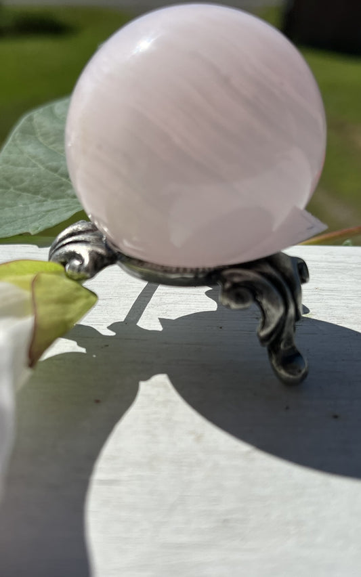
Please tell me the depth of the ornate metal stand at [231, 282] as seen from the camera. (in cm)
22 cm.
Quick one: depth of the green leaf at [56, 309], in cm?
22 cm.
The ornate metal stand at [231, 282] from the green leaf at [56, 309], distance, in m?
0.04 m.
